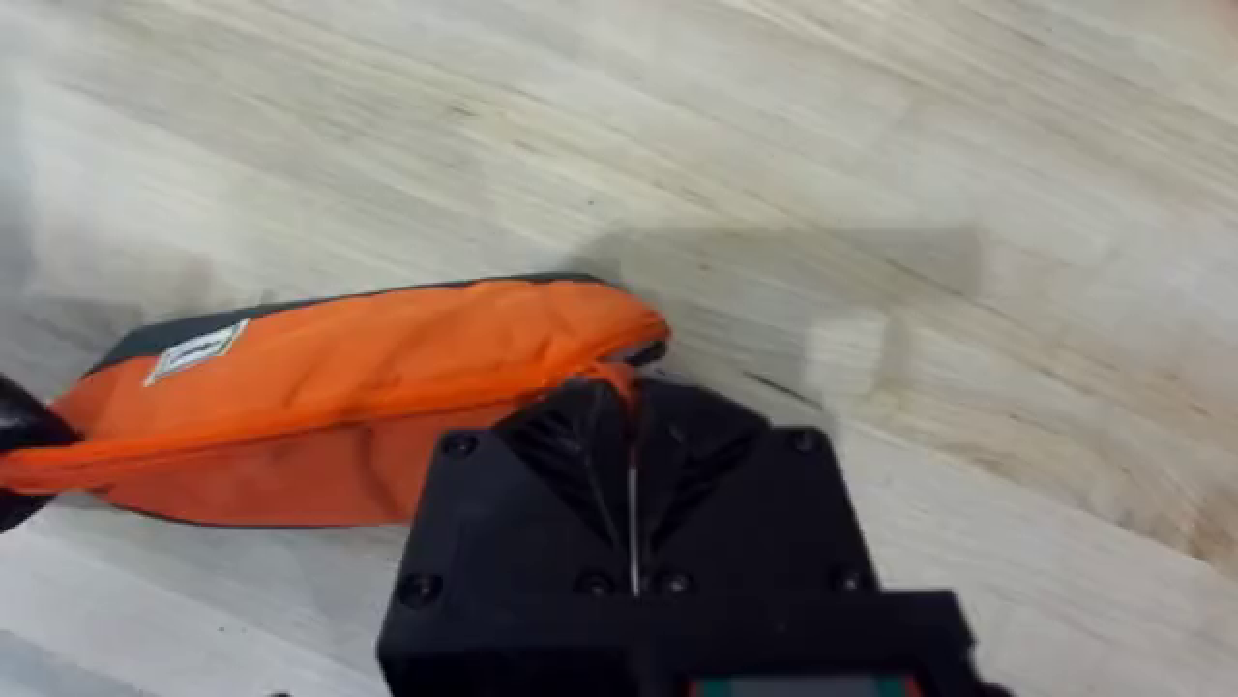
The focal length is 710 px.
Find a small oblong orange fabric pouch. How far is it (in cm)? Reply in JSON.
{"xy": [260, 415], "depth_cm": 21.9}
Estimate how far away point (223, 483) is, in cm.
23.6
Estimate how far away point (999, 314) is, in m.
0.29
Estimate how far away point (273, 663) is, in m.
0.30
